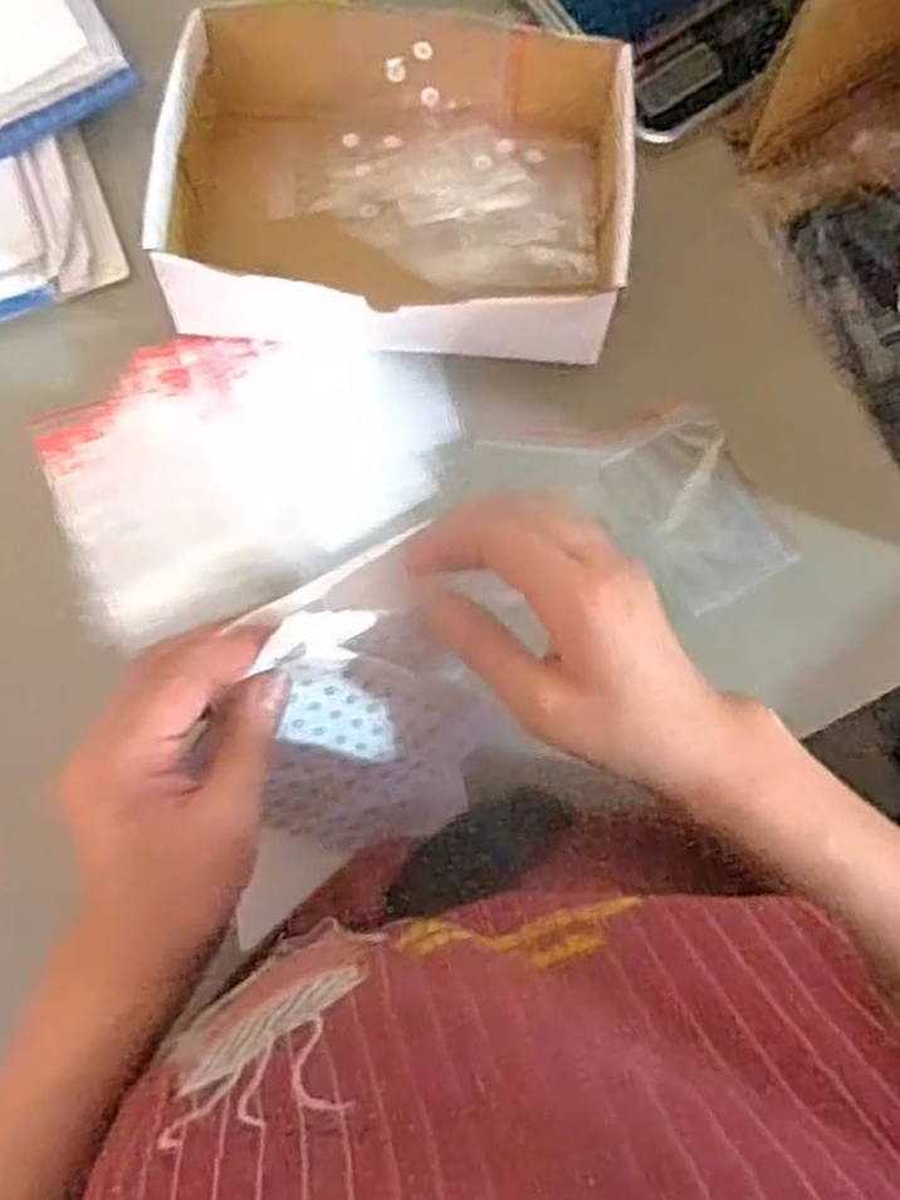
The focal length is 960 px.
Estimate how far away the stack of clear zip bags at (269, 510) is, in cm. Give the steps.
Endpoints: (63, 529), (446, 386)
Real span ≈ 21.9 cm
Apparent span = √((446 - 63)² + (529 - 386)²) = 409 px
Depth = focal length · real span / apparent span = 960 · 21.9 / 409 = 51.4 cm
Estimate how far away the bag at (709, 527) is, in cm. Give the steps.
Endpoints: (636, 434), (740, 597)
Real span ≈ 10.6 cm
Apparent span = √((740 - 636)² + (597 - 434)²) = 193 px
Depth = focal length · real span / apparent span = 960 · 10.6 / 193 = 52.7 cm
